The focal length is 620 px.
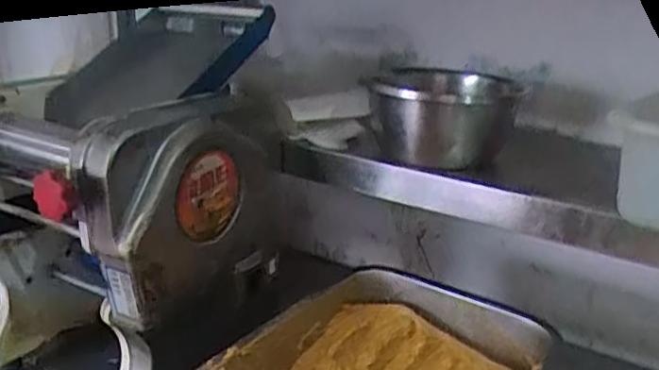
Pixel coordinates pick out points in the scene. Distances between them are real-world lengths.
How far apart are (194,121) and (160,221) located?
10.9 centimetres

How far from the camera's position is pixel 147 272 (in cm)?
57.9

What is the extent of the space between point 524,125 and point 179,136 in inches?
19.27

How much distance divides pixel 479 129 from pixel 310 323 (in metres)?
0.286

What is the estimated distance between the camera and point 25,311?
0.802 meters

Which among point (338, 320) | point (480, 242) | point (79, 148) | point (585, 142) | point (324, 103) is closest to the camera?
point (79, 148)

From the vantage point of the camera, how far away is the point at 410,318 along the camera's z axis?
2.383ft

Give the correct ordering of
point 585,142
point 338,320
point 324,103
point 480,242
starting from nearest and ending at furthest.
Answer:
point 338,320
point 324,103
point 585,142
point 480,242

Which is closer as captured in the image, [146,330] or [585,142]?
[146,330]

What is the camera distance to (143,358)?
24.79 inches

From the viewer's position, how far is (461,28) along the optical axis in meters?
1.038

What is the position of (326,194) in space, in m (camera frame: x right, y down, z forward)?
(-0.006, 0.017, 1.046)

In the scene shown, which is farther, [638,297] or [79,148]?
[638,297]

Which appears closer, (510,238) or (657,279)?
(657,279)

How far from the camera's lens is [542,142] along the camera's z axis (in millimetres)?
894

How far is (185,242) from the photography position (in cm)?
61.1

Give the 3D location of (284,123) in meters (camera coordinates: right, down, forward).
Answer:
(-0.062, -0.085, 0.854)

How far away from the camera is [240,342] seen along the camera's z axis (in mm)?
613

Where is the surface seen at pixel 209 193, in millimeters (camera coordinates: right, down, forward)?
(-125, 9, 644)

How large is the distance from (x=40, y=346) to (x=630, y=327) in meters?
0.831

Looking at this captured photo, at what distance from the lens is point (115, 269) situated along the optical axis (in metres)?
0.572

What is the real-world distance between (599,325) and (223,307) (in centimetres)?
57.7

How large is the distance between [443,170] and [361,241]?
425 mm
